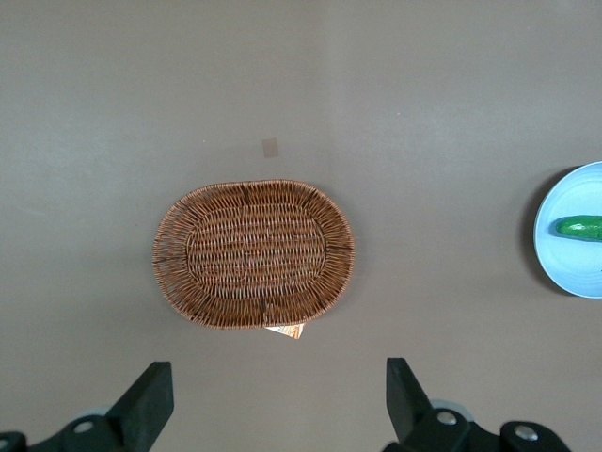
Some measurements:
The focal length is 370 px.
camera-to-point (453, 57) distance: 0.55 m
estimated depth of point (333, 116): 0.56 m
distance camera to point (585, 309): 0.61 m
point (333, 116) / point (430, 293) distance: 0.32 m
point (430, 293) depth (from camera): 0.60 m
